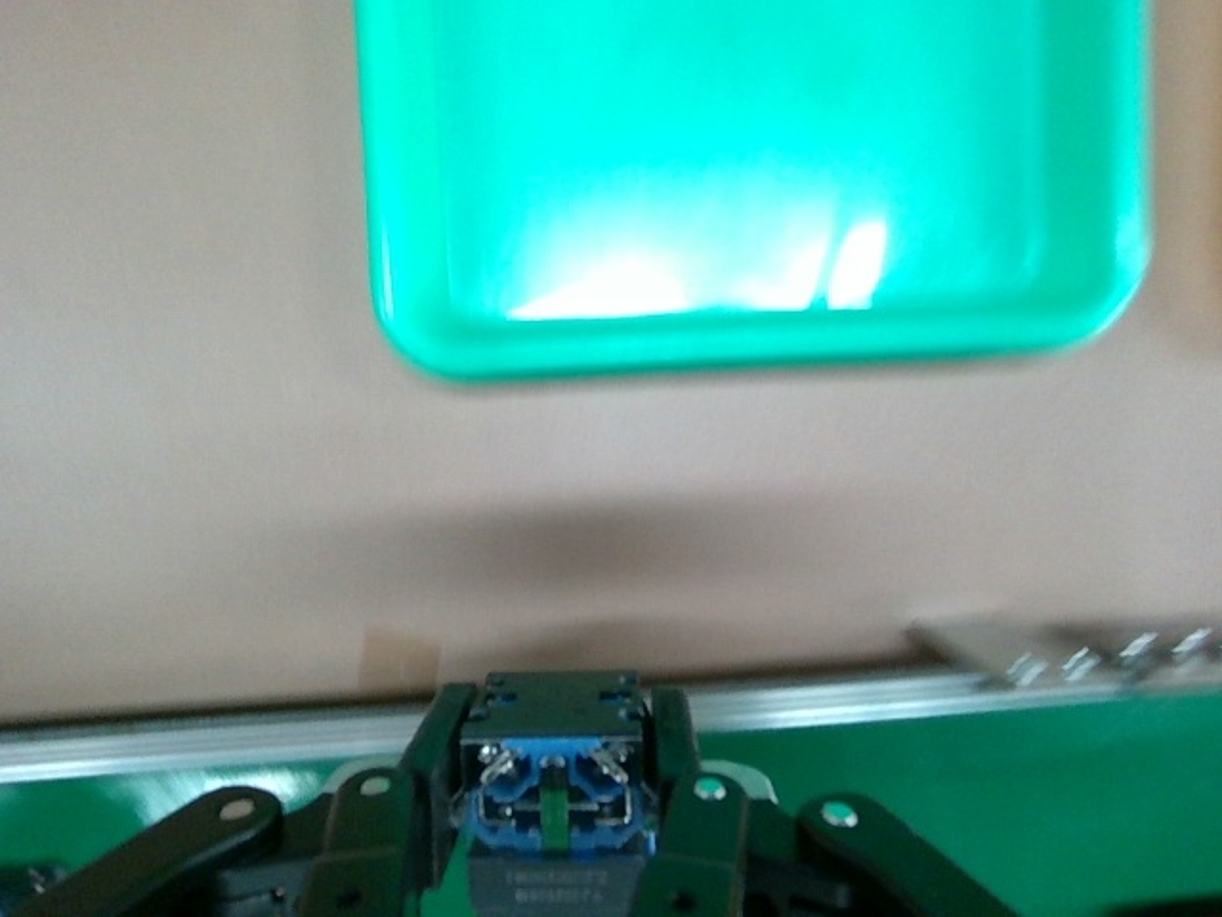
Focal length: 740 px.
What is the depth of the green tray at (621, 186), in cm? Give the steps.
Real span ≈ 25.5 cm
Edges: (369, 190), (1144, 190)
Span in pixels = 1144 - 369 = 775 px
Distance from the camera = focal length * real span / span in pixels = 740 * 25.5 / 775 = 24.3 cm
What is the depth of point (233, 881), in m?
0.10
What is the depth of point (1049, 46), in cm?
25.5
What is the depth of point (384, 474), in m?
0.27
